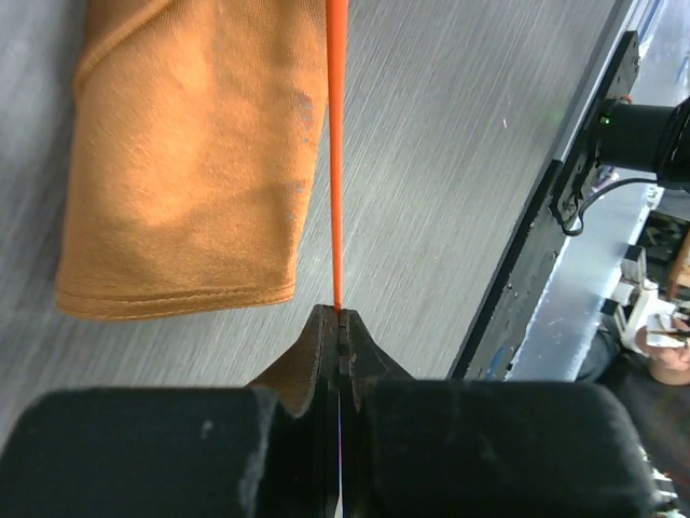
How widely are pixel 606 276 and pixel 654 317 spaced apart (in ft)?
1.074

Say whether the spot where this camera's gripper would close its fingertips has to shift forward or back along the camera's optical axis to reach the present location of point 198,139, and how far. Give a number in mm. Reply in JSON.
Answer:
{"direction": "back", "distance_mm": 18}

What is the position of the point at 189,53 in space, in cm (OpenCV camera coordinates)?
(-4.5, -6.0, 12.2)

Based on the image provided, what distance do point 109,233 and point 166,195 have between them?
0.020 meters

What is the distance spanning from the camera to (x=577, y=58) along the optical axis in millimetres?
363

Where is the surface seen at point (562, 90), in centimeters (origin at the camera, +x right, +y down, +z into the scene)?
(18.5, -14.7, 36.0)

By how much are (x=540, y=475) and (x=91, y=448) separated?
3.3 centimetres

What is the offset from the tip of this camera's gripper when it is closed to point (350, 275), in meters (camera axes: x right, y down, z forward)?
(0.006, -0.010, 0.083)

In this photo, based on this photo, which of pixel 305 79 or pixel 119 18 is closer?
pixel 119 18

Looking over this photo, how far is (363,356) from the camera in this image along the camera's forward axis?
0.312 feet

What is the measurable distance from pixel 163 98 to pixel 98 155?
0.025 meters

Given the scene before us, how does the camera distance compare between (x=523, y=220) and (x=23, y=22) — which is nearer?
(x=23, y=22)

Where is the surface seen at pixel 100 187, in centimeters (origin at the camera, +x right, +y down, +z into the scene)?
(-6.6, -2.0, 11.3)

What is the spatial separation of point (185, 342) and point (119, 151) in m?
0.084

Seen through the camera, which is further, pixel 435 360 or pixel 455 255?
pixel 435 360

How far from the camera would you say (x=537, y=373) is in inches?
23.86

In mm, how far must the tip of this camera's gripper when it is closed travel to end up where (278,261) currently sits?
32

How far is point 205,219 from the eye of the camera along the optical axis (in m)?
0.137

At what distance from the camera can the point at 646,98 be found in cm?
55.3

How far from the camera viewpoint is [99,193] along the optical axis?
0.113m

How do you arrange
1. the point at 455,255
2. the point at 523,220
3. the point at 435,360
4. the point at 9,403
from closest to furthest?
the point at 9,403 → the point at 455,255 → the point at 435,360 → the point at 523,220

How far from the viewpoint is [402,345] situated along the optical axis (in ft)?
0.986

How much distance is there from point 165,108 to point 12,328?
0.080 metres

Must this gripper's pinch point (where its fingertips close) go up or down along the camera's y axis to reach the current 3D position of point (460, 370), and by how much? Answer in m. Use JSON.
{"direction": "down", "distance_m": 0.088}

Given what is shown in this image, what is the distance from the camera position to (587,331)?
0.765m

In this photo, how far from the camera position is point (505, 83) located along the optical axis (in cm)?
28.7

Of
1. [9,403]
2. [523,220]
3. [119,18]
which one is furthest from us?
[523,220]
